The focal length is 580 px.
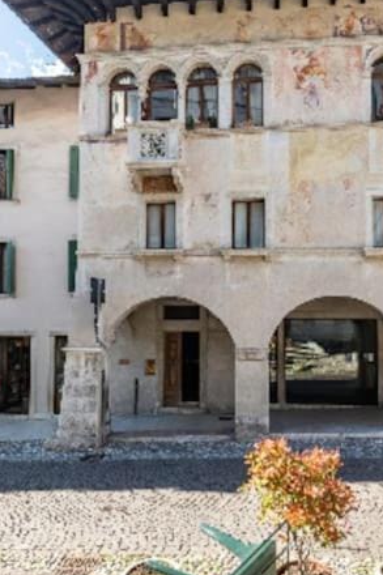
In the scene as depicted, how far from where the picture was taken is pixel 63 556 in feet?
26.8

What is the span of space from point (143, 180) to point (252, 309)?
13.9ft

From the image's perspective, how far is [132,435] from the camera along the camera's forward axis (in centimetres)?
1483

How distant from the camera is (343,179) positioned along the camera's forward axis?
1411 centimetres

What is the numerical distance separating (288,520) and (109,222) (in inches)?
415

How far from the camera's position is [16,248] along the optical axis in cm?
1842

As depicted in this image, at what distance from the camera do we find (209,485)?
1113 cm

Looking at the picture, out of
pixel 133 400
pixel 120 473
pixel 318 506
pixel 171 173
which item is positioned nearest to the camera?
pixel 318 506

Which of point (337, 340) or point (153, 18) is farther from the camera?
point (337, 340)

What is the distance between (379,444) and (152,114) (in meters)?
9.94

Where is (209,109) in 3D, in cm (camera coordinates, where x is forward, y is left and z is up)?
(1487, -48, 456)

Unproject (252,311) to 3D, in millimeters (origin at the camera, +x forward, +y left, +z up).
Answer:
(14340, -1524, -597)

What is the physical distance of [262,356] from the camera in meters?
14.3

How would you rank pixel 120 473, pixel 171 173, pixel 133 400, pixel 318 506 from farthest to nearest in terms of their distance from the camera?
pixel 133 400, pixel 171 173, pixel 120 473, pixel 318 506

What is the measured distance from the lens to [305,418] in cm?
1634

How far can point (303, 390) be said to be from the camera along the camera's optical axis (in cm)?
1821

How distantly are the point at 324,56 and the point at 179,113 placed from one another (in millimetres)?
3855

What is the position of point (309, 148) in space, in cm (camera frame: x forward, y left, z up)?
(1427, -292, 345)

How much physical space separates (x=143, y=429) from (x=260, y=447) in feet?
33.0

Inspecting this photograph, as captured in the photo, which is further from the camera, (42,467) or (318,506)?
(42,467)

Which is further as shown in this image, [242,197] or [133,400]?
[133,400]

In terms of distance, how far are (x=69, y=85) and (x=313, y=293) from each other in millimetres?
10104

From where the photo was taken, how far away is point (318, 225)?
14178 millimetres
